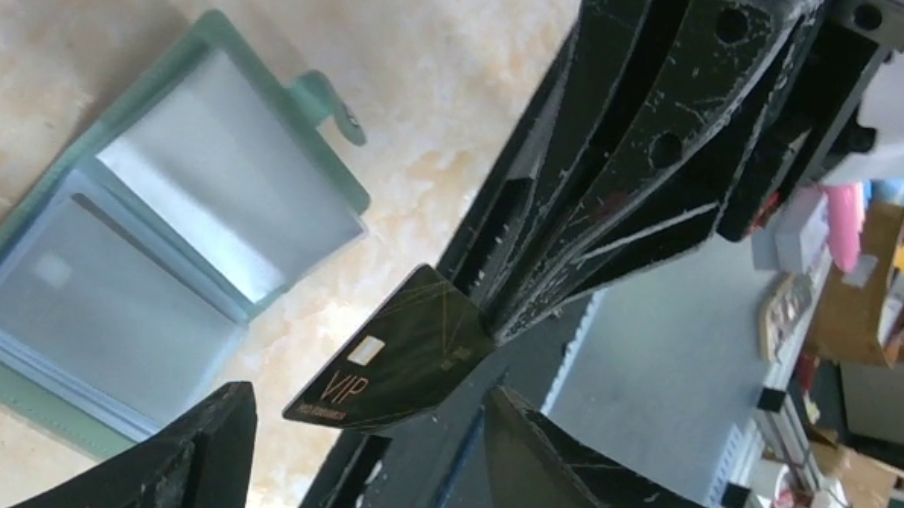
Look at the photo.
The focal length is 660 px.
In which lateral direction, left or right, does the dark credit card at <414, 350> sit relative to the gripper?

Compared with the jaws, the dark credit card at <414, 350> is off to the right.

